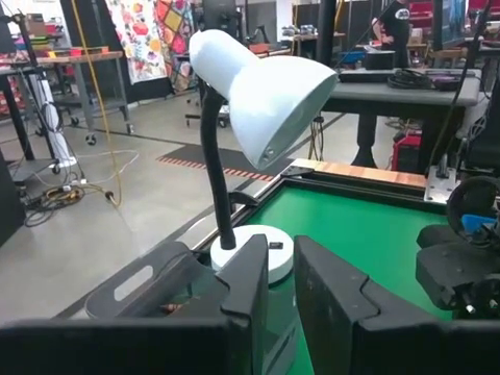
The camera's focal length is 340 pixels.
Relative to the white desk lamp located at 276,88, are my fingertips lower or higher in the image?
lower
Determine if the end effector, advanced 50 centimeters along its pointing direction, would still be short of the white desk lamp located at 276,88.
no
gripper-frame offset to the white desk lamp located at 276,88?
right 1.3 centimeters, then up 3.8 centimeters, then forward 23.3 centimeters
